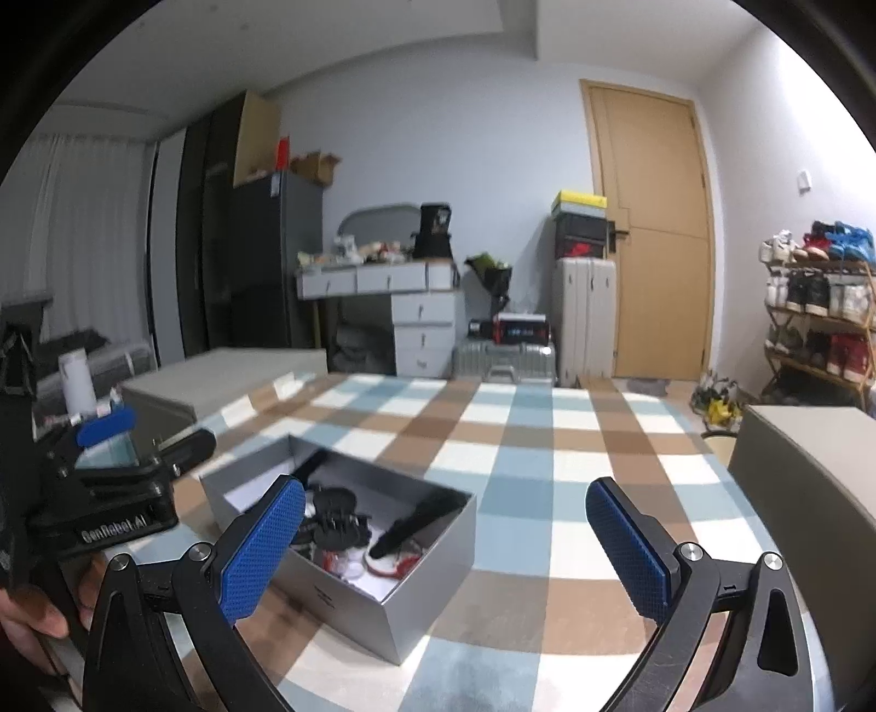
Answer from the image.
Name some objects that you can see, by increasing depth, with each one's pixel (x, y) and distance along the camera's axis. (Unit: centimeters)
gray open box: [391, 627]; 12.1 cm
yellow box: [568, 196]; 146.9 cm
silver suitcase: [479, 360]; 150.3 cm
silver suitcase: [584, 316]; 153.4 cm
wooden door: [649, 162]; 160.2 cm
black refrigerator: [276, 217]; 169.3 cm
white drawer desk: [428, 306]; 172.9 cm
cardboard box: [258, 137]; 179.2 cm
cardboard box: [317, 167]; 188.1 cm

